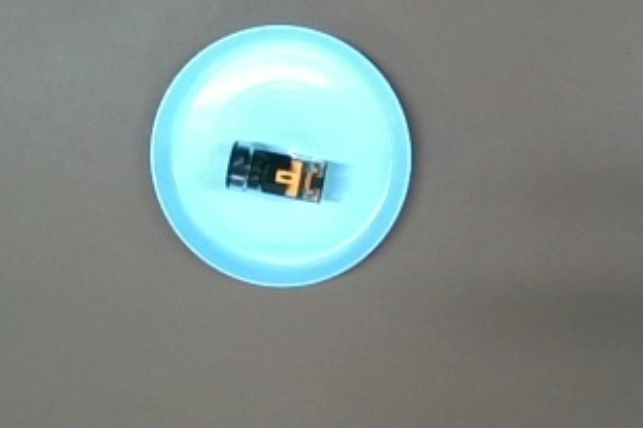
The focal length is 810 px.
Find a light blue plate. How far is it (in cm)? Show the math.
Location: (291, 88)
Endpoints: (151, 155), (410, 155)
Span in the image = 410 − 151 = 259 px
Real span ≈ 18.5 cm
Distance from the camera = focal length × real span / span in the image = 810 × 18.5 / 259 = 57.9 cm
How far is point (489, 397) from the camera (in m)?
0.609
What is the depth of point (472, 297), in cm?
60.1
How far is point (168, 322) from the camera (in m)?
0.608
